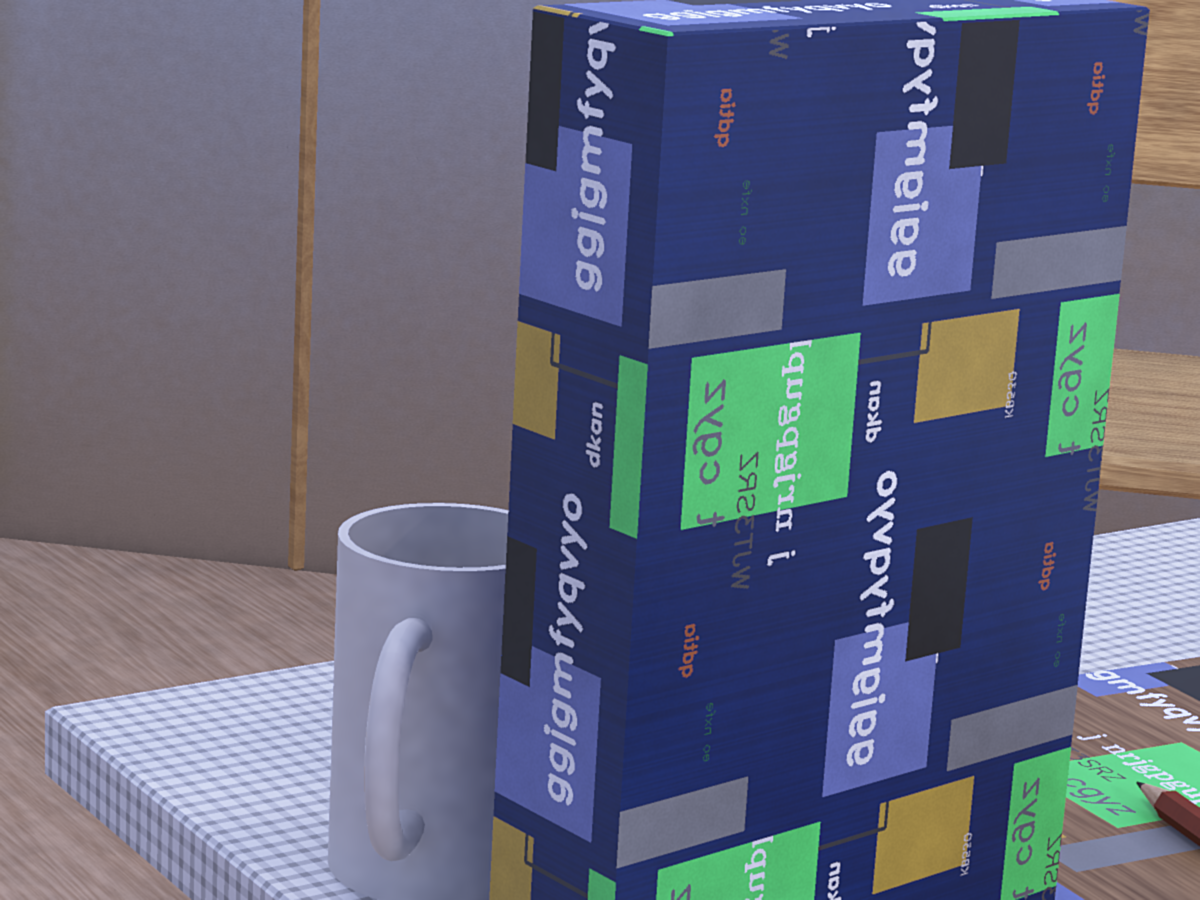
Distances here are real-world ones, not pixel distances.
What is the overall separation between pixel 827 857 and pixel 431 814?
0.12 meters

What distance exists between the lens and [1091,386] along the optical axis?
2.761ft

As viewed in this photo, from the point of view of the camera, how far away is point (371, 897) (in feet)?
2.87

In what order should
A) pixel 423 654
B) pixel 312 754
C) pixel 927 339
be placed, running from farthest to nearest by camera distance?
pixel 312 754, pixel 423 654, pixel 927 339

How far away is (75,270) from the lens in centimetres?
340.2

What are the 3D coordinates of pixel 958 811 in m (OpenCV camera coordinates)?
(0.107, 0.107, 0.850)

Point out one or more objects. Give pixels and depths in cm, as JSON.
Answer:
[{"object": "mug", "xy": [416, 700], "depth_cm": 85.3}]

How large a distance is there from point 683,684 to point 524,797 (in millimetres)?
61

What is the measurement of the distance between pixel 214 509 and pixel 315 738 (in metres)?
2.48

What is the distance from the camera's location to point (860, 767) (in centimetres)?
81.6

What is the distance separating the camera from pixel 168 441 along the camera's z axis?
3.44 metres

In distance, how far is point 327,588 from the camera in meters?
3.39

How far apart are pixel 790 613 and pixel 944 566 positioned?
6.1 centimetres

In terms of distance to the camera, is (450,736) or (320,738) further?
(320,738)

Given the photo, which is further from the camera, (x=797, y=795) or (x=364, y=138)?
(x=364, y=138)

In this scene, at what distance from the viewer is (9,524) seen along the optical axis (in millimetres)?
3502

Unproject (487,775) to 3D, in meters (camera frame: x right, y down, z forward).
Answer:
(-0.034, 0.098, 0.862)

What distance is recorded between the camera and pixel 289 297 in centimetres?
336.4
